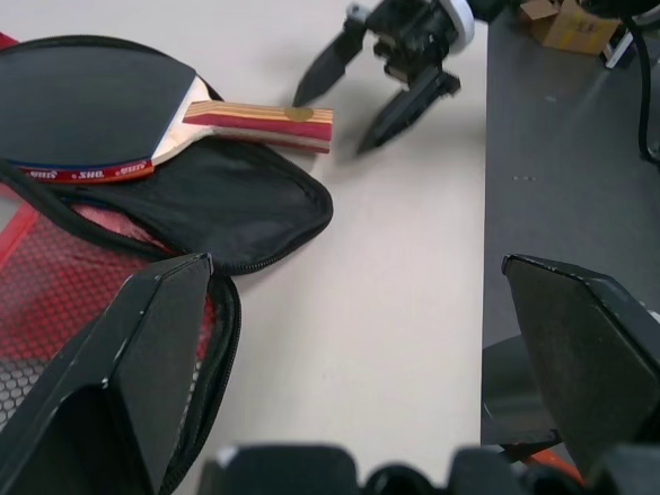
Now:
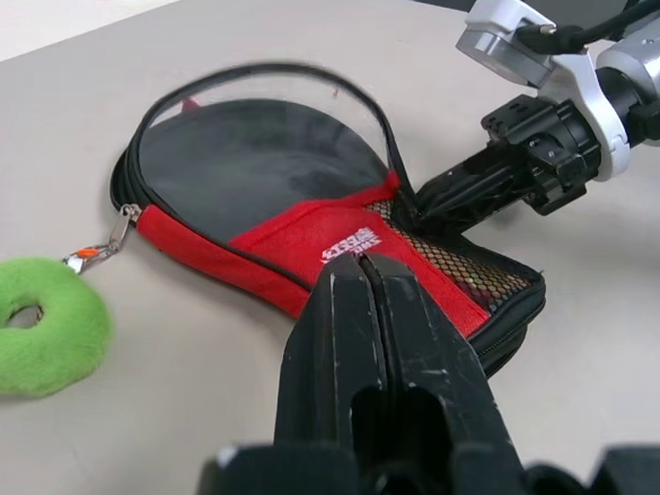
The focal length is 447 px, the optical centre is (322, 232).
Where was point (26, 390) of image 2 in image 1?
out of view
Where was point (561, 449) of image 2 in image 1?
[344, 326]
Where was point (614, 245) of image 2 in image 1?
[417, 165]
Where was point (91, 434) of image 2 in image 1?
out of view
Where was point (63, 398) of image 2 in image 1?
out of view
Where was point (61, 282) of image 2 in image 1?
out of view
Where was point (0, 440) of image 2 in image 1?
out of view
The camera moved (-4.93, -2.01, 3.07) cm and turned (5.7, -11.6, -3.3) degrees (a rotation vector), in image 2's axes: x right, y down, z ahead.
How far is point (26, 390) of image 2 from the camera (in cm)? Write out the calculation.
Match in image 1: out of view, so can't triangulate
Estimated depth: about 18.7 cm
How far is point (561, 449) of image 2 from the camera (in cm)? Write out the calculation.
Match in image 1: (344, 326)
Lens distortion: small
Corrected for the turn = (344, 326) rotated by (-5.7, 11.6, 3.3) degrees = (432, 381)
Parallax in x = 432 - 561 = -129 px
Pixels from centre = 432 - 322 = 110 px
Depth = (focal length * move right - pixels from centre * move ahead) / parallax = (447 * (-4.93) - 110 * 3.07) / (-129) = (-2203.71 - 337.7) / (-129) = -2541.41 / (-129) = 19.7 cm
